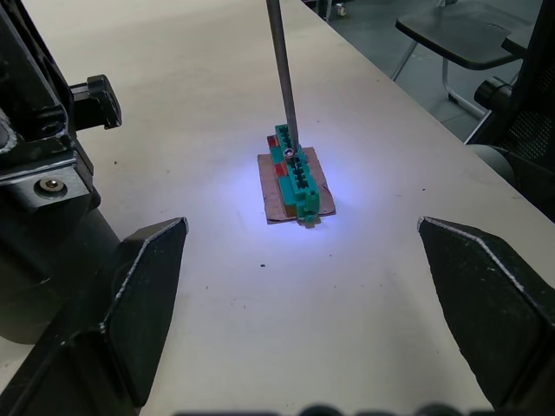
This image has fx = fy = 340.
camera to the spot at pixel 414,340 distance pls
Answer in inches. 4.1 in.
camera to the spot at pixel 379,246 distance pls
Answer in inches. 5.1 in.
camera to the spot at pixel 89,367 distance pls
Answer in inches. 2.2 in.
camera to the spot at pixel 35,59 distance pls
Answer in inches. 2.7 in.
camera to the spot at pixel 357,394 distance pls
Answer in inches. 3.8 in.
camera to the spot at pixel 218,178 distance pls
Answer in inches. 6.1 in.
